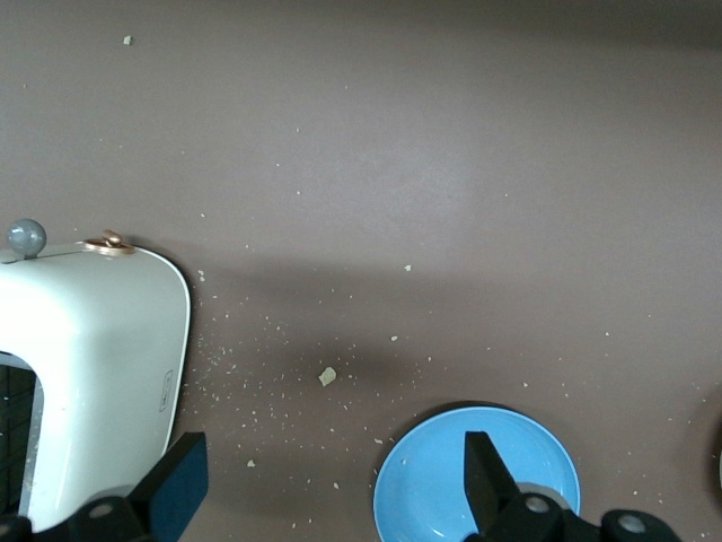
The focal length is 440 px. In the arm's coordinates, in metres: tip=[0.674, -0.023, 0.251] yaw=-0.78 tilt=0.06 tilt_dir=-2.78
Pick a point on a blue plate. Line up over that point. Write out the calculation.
Blue plate: pixel (420, 499)
Where the gripper would land: (361, 301)
Offset right in the image ≈ 0.057 m
Offset up in the image ≈ -0.201 m
Image right, in the arm's axes = (cos(yaw), sin(yaw)) = (cos(-0.78), sin(-0.78)) = (0.711, -0.703)
Image up, in the arm's axes = (-sin(yaw), cos(yaw)) = (0.703, 0.711)
Move = offset right * image right + offset up * image up = 0.057 * (0.711, -0.703) + (-0.201) * (0.703, 0.711) = (-0.101, -0.183) m
Goal = tip + move = (0.674, -0.023) + (-0.101, -0.183) = (0.573, -0.206) m
Length of the move = sqrt((-0.101)^2 + (-0.183)^2) = 0.209 m
Lined up before the move (within 0.02 m)? 0.209 >= 0.02, so no
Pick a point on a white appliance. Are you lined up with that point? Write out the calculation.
White appliance: pixel (96, 309)
Where the gripper would land: (361, 301)
Offset right in the image ≈ -0.166 m
Offset up in the image ≈ 0.026 m
Image right, in the arm's axes = (cos(yaw), sin(yaw)) = (cos(-0.78), sin(-0.78)) = (0.711, -0.703)
Image up, in the arm's axes = (-sin(yaw), cos(yaw)) = (0.703, 0.711)
Move = offset right * image right + offset up * image up = -0.166 * (0.711, -0.703) + 0.026 * (0.703, 0.711) = (-0.100, 0.135) m
Goal = tip + move = (0.674, -0.023) + (-0.100, 0.135) = (0.574, 0.112) m
Length of the move = sqrt((-0.100)^2 + 0.135^2) = 0.168 m
Lined up (within 0.02 m)? 0.168 >= 0.02, so no
